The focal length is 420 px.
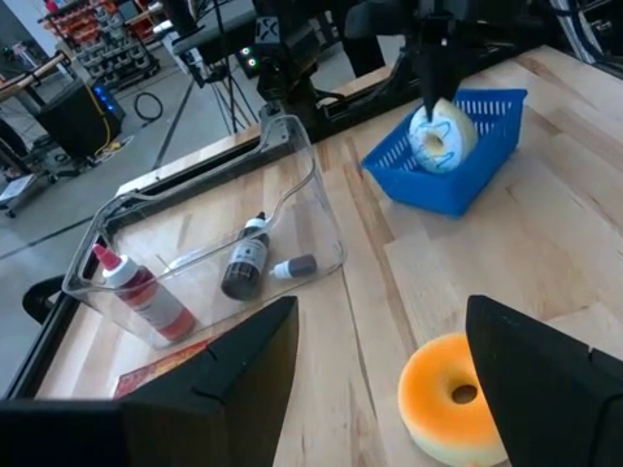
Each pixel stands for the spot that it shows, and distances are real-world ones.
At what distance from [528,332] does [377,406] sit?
238mm

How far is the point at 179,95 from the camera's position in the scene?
472.1cm

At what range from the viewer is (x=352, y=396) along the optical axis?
0.307 m

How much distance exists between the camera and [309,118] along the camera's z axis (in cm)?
62.6

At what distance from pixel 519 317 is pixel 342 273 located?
0.323 meters

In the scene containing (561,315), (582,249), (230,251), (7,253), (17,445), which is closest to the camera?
(17,445)

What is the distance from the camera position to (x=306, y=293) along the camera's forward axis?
1.340ft

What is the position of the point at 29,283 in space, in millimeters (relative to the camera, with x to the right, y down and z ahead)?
(-1803, 322, 2830)

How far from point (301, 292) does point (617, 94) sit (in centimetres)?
40.2

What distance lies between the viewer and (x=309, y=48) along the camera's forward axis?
576 mm

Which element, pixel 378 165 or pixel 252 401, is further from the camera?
pixel 378 165

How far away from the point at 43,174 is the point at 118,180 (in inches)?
45.32

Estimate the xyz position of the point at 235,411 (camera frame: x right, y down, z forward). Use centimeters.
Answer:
(-1.1, 2.7, 6.3)

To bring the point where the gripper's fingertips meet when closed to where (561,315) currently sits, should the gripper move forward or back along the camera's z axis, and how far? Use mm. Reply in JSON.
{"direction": "forward", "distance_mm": 172}

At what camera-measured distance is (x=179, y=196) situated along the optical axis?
26.62 inches

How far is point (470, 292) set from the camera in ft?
1.076

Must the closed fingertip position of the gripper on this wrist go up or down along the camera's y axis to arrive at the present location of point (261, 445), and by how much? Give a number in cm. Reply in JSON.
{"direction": "down", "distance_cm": 1.8}

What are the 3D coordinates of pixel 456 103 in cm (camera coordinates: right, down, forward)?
(16.7, -15.0, 47.2)

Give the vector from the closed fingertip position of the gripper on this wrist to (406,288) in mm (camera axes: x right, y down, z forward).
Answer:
(64, 28, 252)

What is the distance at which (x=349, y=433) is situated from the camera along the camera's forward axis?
287 mm

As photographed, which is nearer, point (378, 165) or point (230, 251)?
point (230, 251)

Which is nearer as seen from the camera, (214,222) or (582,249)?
(582,249)

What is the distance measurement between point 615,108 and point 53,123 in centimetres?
447.1

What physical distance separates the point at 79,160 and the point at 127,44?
6.953 ft

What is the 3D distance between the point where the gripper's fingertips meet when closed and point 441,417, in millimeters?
168

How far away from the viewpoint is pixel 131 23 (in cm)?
544.4

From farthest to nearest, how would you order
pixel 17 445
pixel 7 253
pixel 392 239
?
1. pixel 7 253
2. pixel 392 239
3. pixel 17 445
